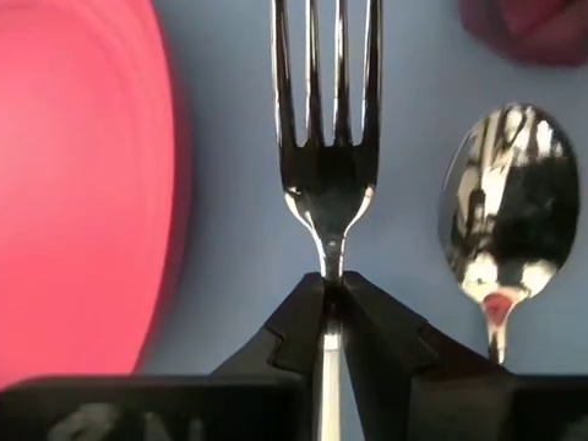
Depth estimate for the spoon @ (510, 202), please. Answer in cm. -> Roughly 10.0 cm
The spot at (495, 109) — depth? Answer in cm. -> Roughly 11.0 cm
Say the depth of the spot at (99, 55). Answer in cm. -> Roughly 16.1 cm
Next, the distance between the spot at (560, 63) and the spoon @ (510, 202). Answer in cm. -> Roughly 4.1 cm
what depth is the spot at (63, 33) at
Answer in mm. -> Roughly 168 mm
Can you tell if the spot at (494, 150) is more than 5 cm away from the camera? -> Yes
